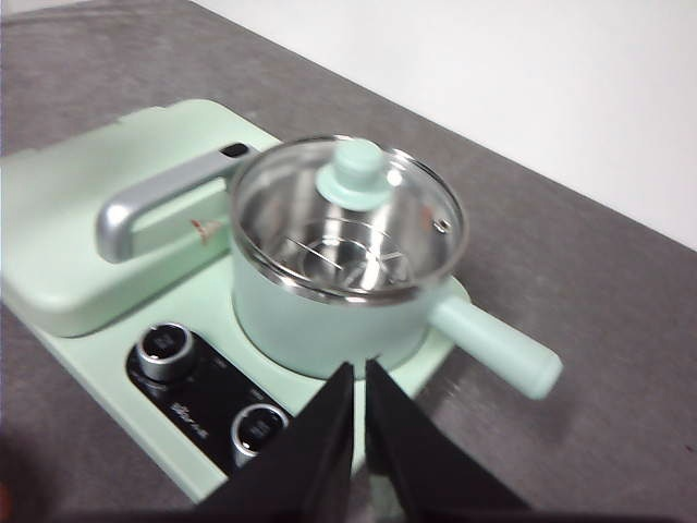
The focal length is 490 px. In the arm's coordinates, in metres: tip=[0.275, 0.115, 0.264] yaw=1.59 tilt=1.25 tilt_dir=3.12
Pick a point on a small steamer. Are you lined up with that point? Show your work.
Small steamer: at (326, 316)
Going straight down, the gripper lands: below the image
Error right in the image: about -0.005 m
Error up in the image: about 0.121 m
Image right, in the arm's axes = (cos(yaw), sin(yaw)) = (cos(1.59), sin(1.59)) = (-0.019, 1.000)
Image up, in the arm's axes = (-sin(yaw), cos(yaw)) = (-1.000, -0.019)
Move = error right * image right + error up * image up = -0.005 * (-0.019, 1.000) + 0.121 * (-1.000, -0.019) = (-0.121, -0.007) m
Target = tip + move = (0.275, 0.115) + (-0.121, -0.007) = (0.154, 0.108) m
Length of the move = sqrt((-0.121)^2 + (-0.007)^2) = 0.121 m
Lined up (within 0.02 m)? 0.121 >= 0.02, so no
